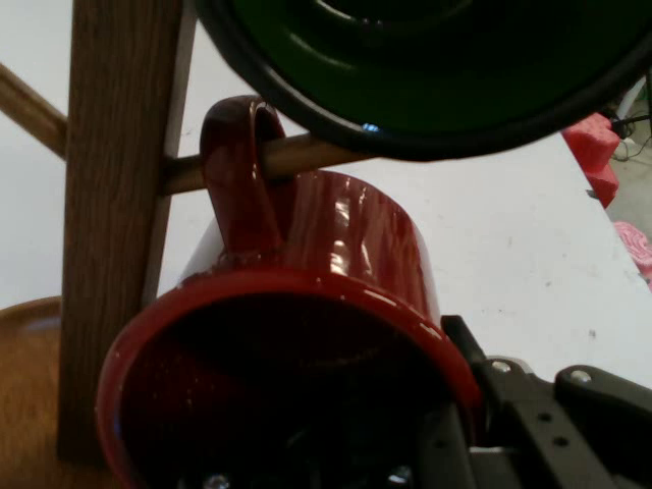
**Which is closer to where the photo was taken from, the wooden mug tree @ x=117, y=205 or the green mug @ x=428, y=71?**
the green mug

**How much is the distance from the green mug @ x=428, y=71 to point x=576, y=384?**
7.4 cm

**Tell me whether point x=606, y=38 is closer to the camera than point x=576, y=384.**
yep

**Let me know the depth of point x=173, y=126.**
15.3 cm

**How far are point x=517, y=131 and point x=606, y=38 from each other?**
2.2 cm

**Tell me how far into the scene the peg @ x=296, y=155 sits, measured from the camera.**
13.1 cm

**What's the depth to point x=440, y=28?**
15.3 cm

